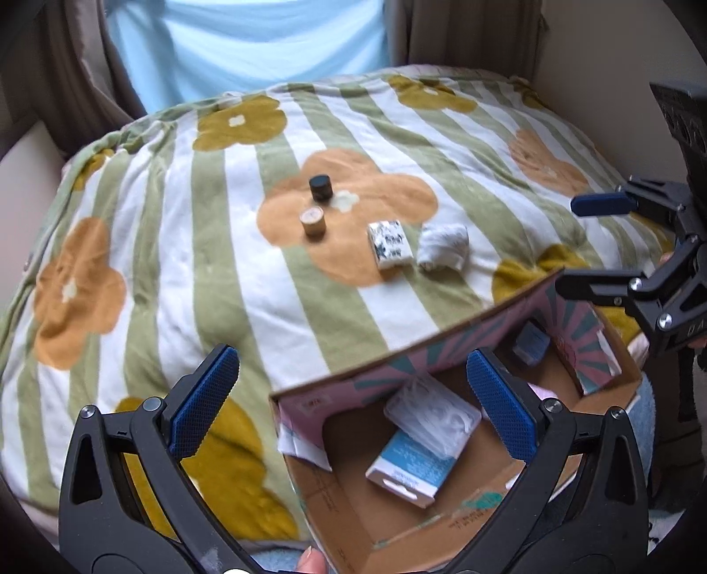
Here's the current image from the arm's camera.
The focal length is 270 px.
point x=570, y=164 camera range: 0.54 metres
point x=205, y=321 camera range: 0.30 metres
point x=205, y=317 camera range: 0.30 metres
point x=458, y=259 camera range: 0.34 metres
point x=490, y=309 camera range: 0.21 metres
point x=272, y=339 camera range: 0.30 metres
